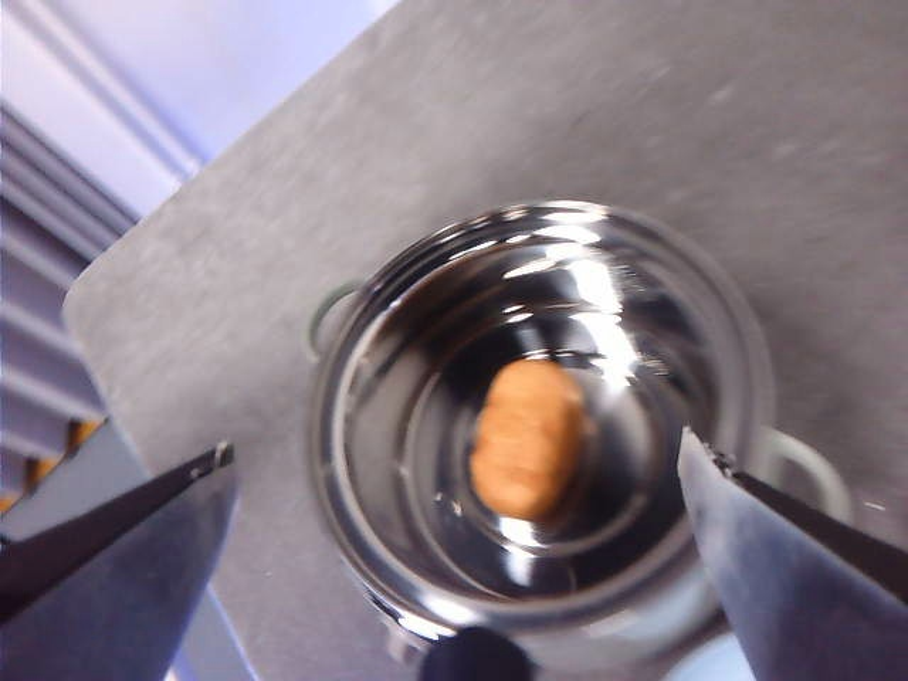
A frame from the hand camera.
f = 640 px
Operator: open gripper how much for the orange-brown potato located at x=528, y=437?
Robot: around 6.2 centimeters
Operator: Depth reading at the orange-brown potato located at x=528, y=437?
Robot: around 34.4 centimeters
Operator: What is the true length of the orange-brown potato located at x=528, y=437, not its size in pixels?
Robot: around 9.0 centimeters
